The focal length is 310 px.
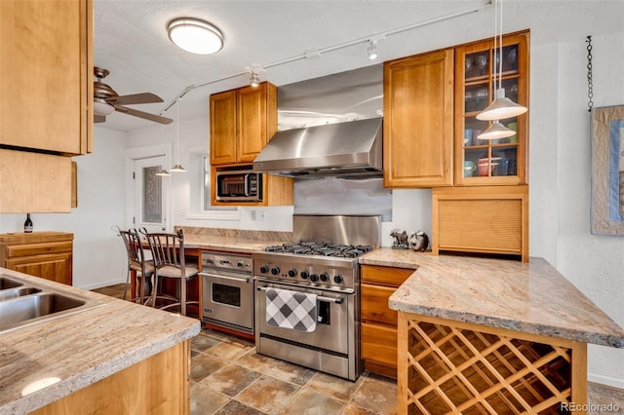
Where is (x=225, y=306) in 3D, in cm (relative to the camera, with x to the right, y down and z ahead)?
(-82, 95, 295)

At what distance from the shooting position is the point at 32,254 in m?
3.52

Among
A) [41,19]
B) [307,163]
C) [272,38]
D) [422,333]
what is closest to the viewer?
[41,19]

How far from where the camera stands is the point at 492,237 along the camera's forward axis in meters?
2.19

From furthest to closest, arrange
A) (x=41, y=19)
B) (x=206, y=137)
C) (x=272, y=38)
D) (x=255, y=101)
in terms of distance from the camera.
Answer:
(x=206, y=137) > (x=255, y=101) > (x=272, y=38) > (x=41, y=19)

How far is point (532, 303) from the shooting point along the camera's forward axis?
1295mm

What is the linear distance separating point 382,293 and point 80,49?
6.85ft

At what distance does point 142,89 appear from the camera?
3.08 m

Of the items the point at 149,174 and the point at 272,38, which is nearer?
the point at 272,38

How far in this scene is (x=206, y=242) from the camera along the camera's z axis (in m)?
3.25

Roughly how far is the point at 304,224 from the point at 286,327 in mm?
1115

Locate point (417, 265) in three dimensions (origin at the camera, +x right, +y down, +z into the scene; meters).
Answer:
(0.71, 0.39, 2.06)

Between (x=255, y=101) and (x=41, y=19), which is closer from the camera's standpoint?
(x=41, y=19)

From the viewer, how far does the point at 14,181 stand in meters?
0.65

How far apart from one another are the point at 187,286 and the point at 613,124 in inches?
155

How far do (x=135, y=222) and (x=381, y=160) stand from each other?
4.21 metres

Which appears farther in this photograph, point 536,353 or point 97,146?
point 97,146

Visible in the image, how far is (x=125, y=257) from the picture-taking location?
16.4ft

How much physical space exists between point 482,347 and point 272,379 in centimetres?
149

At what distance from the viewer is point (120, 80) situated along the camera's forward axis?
2.85 m

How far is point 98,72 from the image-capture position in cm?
240

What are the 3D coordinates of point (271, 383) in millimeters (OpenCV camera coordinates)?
(-294, 1281, 2248)

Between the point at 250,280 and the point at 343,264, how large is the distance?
955 mm
